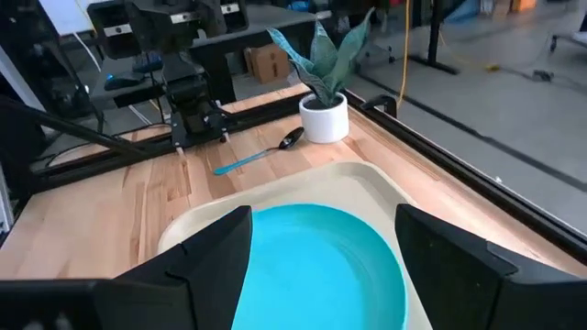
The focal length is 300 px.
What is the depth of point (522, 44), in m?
3.17
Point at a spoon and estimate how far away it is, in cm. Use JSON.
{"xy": [290, 138], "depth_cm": 61.6}
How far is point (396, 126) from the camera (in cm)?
60.3
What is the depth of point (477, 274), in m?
0.06
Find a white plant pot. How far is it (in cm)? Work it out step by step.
Pixel: (325, 122)
Opposite edges: (302, 120), (347, 116)
Apparent span = sqrt((347 - 302)^2 + (120 - 116)^2) = 45 px
Real span: about 9.2 cm
Depth = focal length * real span / apparent span = 300 * 9.2 / 45 = 61.3 cm
